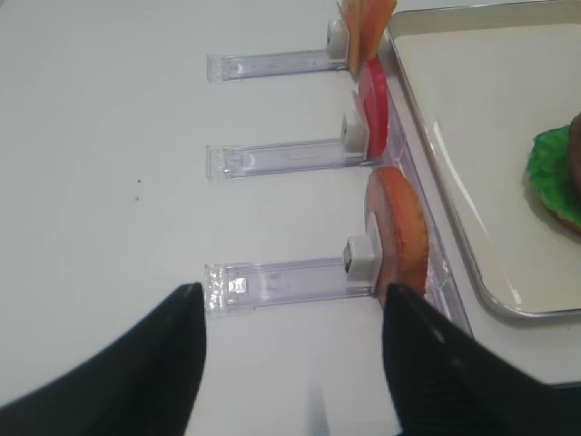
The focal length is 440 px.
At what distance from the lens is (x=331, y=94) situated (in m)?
0.479

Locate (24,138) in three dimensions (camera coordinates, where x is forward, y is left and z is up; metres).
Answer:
(0.465, 0.276, 0.061)

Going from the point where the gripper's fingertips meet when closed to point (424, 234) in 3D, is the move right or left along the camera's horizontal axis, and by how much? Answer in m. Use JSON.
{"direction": "right", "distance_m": 0.076}

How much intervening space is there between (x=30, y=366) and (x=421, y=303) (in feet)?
1.070

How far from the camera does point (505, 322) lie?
31.1cm

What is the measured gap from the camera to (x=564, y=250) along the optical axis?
0.341 meters

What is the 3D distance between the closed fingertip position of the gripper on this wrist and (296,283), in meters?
0.229

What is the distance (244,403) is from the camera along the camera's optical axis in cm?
29.6

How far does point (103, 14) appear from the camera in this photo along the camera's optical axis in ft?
1.936

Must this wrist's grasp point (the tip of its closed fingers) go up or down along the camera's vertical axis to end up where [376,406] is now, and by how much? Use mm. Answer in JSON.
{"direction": "down", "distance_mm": 106}

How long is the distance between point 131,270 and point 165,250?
31 mm

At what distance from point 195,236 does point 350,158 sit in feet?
0.520

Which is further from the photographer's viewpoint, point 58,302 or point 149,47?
point 149,47

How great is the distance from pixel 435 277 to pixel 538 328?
74 millimetres

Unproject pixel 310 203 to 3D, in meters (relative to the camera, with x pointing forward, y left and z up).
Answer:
(0.394, -0.016, -0.006)

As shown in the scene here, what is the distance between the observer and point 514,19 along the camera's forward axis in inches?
19.91

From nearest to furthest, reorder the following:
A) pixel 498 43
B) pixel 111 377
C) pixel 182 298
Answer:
1. pixel 111 377
2. pixel 182 298
3. pixel 498 43

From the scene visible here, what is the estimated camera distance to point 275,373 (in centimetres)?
30.7

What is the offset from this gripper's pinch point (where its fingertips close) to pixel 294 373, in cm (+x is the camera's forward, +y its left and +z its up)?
(18.5, -0.1, -9.3)

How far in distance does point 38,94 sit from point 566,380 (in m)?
0.558

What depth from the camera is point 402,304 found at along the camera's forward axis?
103 mm

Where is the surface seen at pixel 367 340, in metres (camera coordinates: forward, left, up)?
(0.316, -0.054, -0.101)

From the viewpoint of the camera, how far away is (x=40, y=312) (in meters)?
0.350

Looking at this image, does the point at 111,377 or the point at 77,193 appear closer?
the point at 111,377

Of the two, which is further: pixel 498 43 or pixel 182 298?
pixel 498 43

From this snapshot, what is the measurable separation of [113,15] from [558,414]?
2.131 feet

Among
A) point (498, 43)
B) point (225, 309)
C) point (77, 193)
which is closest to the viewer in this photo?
point (225, 309)
